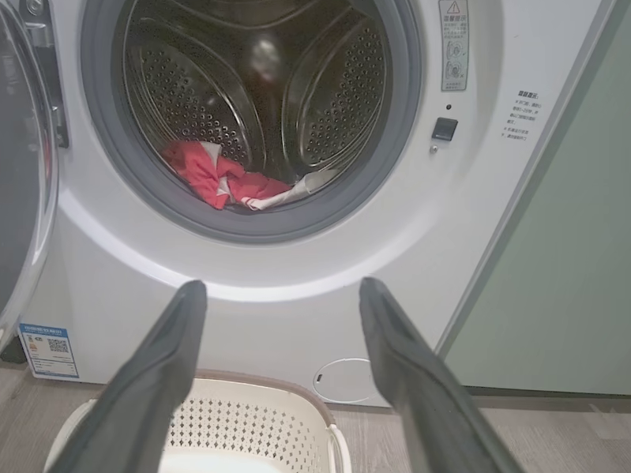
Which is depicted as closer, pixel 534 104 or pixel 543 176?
pixel 534 104

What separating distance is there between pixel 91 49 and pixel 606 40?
0.51 meters

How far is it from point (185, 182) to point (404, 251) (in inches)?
11.95

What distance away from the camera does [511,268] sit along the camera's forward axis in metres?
0.54

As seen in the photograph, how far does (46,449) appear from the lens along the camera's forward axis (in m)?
0.52

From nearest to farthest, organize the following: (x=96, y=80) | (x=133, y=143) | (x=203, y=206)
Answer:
(x=96, y=80) < (x=133, y=143) < (x=203, y=206)

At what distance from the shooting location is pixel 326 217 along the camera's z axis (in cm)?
48.8

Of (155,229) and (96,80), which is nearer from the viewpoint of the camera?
(96,80)

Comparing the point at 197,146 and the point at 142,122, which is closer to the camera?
the point at 142,122

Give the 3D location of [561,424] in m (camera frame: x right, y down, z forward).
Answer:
(0.490, 0.373, 0.754)

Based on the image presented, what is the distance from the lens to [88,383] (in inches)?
24.45

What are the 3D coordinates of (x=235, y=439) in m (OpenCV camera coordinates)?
(-0.118, 0.302, 0.549)

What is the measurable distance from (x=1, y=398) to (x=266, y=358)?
441mm

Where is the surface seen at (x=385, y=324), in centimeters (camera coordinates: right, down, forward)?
(1.5, 1.9, 8.5)

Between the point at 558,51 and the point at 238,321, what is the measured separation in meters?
0.48

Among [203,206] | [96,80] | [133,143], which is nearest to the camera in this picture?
[96,80]

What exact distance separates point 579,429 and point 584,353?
22.5 centimetres

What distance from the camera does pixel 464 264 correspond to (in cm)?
51.4

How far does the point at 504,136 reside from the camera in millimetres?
431

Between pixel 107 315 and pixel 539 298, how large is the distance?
62.0cm

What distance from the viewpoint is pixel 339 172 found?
1.601 ft

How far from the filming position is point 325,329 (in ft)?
1.82

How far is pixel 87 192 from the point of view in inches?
17.61
